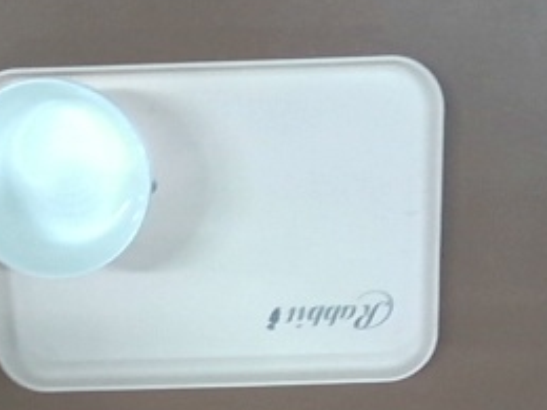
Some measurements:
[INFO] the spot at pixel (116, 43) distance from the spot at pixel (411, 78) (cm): 19.1
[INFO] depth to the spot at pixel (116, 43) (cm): 53.2
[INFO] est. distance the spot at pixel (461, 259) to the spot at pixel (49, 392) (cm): 30.5
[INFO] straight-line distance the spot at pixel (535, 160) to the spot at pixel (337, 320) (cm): 17.0
